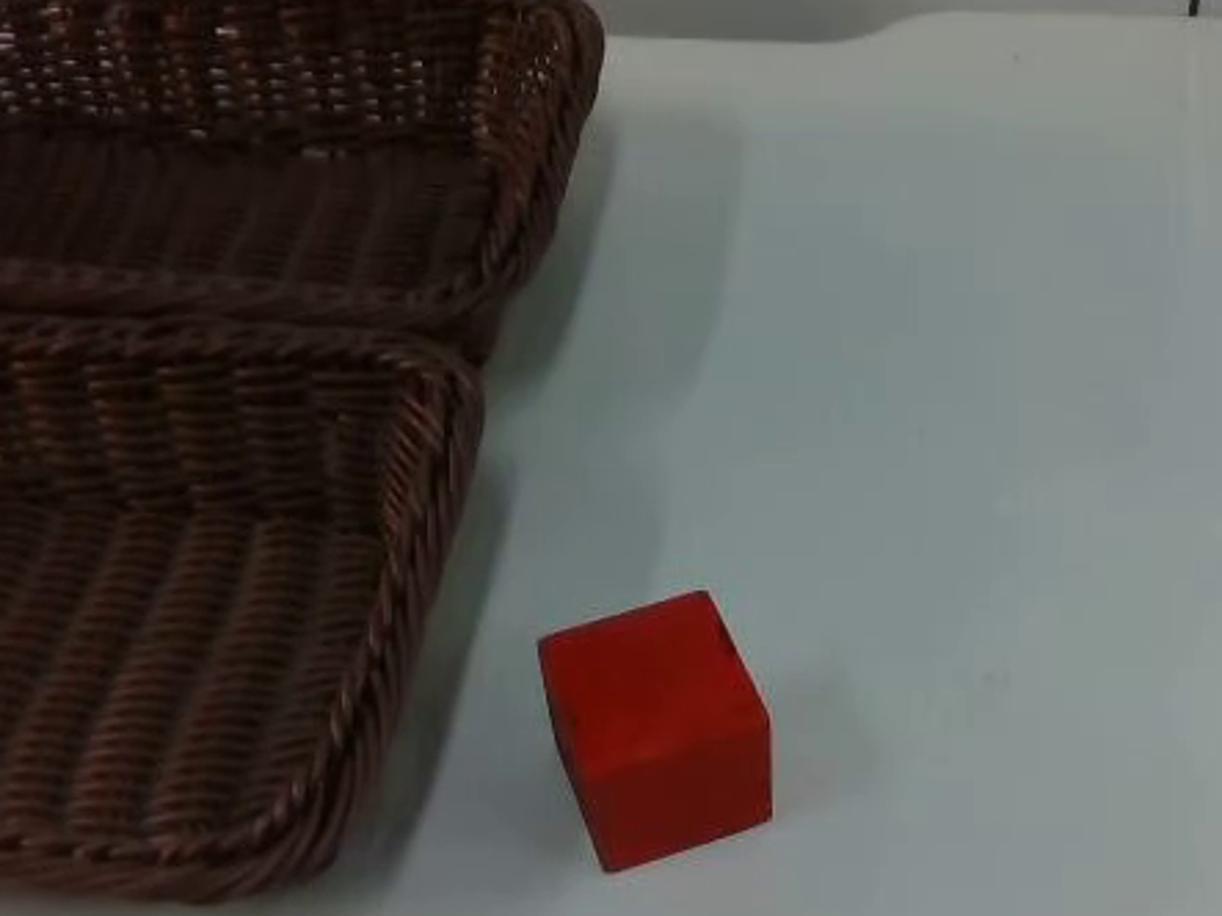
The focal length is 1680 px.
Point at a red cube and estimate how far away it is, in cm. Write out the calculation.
Position in the image: (657, 713)
Endpoints: (624, 616), (700, 843)
Size in the image = √((700 − 624)² + (843 − 616)²) = 239 px
True size ≈ 6.6 cm
Distance = focal length × true size ÷ size in the image = 1680 × 6.6 ÷ 239 = 46.4 cm
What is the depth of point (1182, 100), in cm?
68.5
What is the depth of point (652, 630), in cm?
45.0
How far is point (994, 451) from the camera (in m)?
0.56
